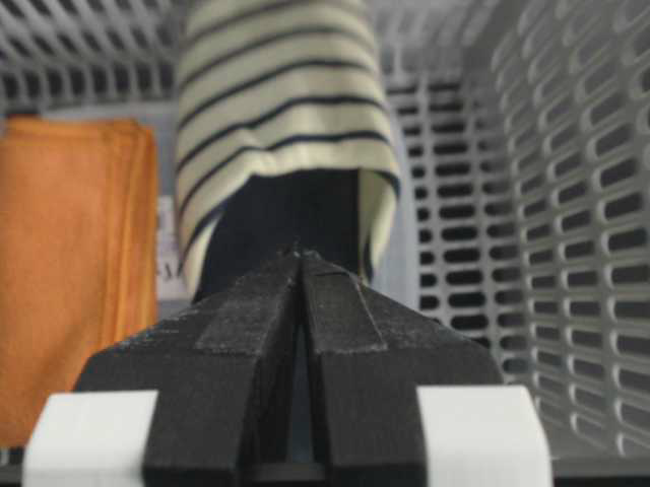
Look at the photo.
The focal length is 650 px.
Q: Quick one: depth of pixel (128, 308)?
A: 0.316m
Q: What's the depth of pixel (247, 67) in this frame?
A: 0.298m
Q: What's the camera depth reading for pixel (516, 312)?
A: 0.397m
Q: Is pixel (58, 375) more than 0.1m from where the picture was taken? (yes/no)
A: yes
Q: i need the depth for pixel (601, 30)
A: 0.296m
